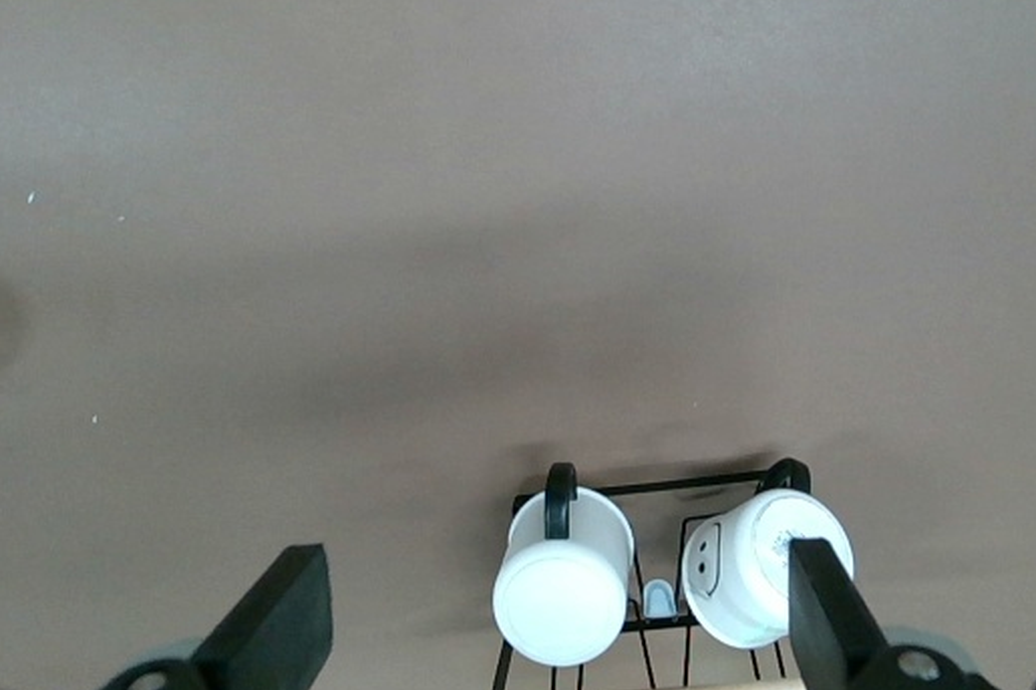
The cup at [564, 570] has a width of 7.9 centimeters.
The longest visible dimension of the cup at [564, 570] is 11.5 centimeters.
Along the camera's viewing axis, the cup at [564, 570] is 48.4 centimeters out.
